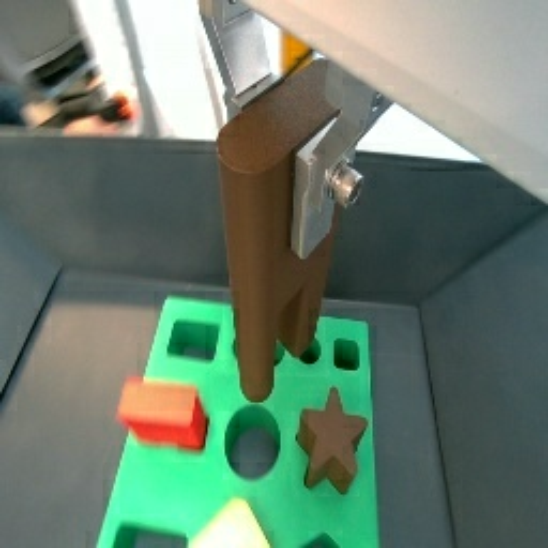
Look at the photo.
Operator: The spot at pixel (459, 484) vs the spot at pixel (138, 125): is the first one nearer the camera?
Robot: yes
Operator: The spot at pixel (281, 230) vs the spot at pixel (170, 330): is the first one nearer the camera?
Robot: yes
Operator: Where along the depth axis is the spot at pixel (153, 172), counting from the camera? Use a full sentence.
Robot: The spot at pixel (153, 172) has a depth from the camera of 37.7 cm.
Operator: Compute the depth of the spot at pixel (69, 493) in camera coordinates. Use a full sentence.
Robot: The spot at pixel (69, 493) is at a depth of 33.7 cm.
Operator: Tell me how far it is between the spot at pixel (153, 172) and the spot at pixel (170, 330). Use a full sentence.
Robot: The spot at pixel (170, 330) lies at a distance from the spot at pixel (153, 172) of about 13.5 cm.
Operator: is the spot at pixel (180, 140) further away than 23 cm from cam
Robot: yes
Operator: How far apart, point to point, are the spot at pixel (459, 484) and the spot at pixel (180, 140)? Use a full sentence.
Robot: The distance of the spot at pixel (459, 484) from the spot at pixel (180, 140) is about 38.4 cm.
